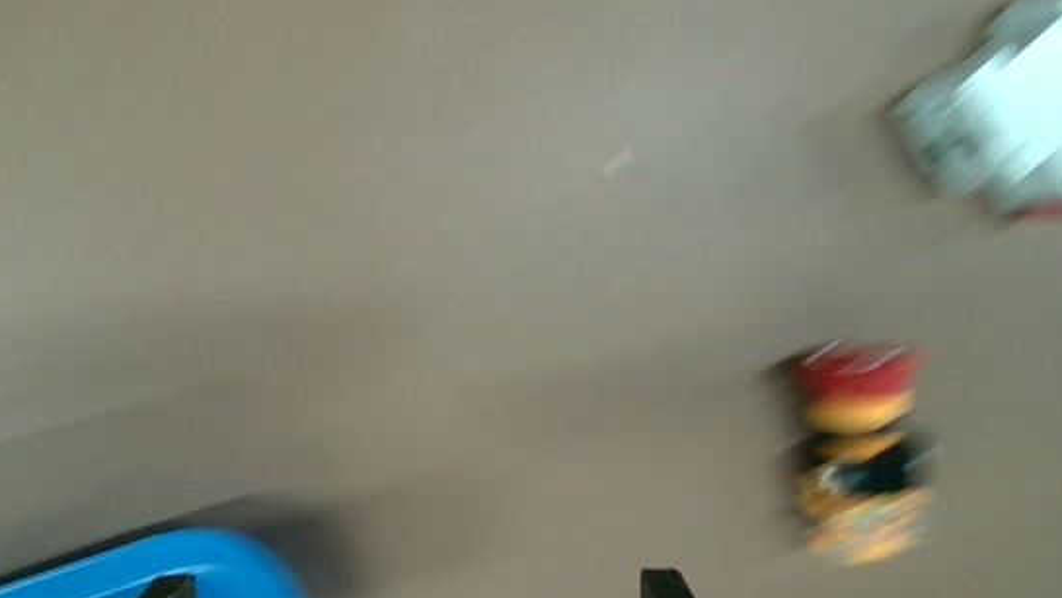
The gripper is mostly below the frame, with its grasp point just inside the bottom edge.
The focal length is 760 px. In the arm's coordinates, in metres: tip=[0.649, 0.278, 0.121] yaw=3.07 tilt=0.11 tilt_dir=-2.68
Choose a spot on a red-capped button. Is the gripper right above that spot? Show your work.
Red-capped button: at (858, 450)
Spot straight below the gripper: (405, 449)
Gap right in the image ≈ 0.170 m
Gap up in the image ≈ -0.003 m
Image right, in the arm's axes = (cos(yaw), sin(yaw)) = (cos(3.07), sin(3.07)) = (-0.997, 0.072)
Image up, in the arm's axes = (-sin(yaw), cos(yaw)) = (-0.072, -0.997)
Move = gap right × image right + gap up × image up = 0.170 × (-0.997, 0.072) + (-0.003) × (-0.072, -0.997) = (-0.169, 0.015) m
Goal = tip + move = (0.649, 0.278) + (-0.169, 0.015) = (0.480, 0.293) m
Length of the move = √((-0.169)² + 0.015²) = 0.170 m
Lined up (within 0.02 m)? 0.170 ≥ 0.02, so no
